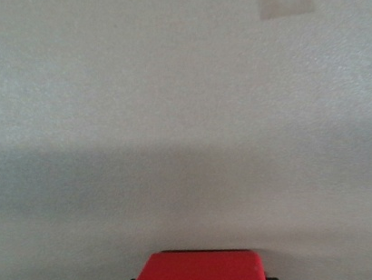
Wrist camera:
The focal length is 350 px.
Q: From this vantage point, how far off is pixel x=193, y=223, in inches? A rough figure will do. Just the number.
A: 6
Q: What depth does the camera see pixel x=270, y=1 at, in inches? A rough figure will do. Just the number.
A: 6
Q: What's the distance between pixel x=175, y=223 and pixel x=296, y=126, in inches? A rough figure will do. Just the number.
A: 3
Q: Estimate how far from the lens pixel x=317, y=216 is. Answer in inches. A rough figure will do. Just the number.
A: 6
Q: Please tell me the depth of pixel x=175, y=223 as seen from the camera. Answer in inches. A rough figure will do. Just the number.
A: 6
